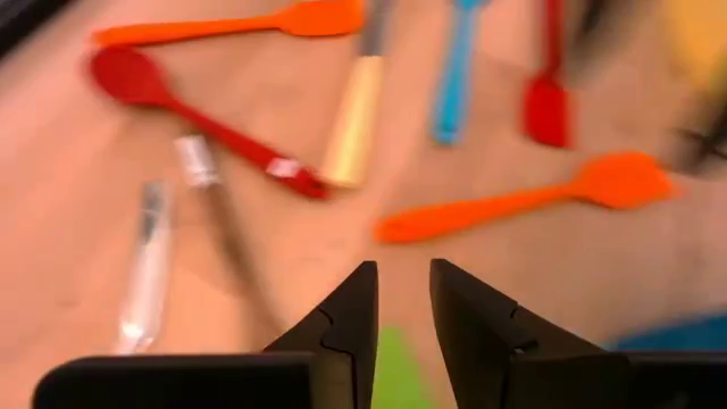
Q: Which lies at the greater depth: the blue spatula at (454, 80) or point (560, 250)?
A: blue spatula at (454, 80)
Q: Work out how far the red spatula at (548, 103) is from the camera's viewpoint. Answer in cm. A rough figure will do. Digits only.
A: 27
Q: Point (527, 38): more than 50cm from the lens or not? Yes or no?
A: no
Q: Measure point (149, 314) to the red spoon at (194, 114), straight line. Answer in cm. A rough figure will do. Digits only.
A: 13
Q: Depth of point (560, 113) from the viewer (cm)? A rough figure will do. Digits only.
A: 27
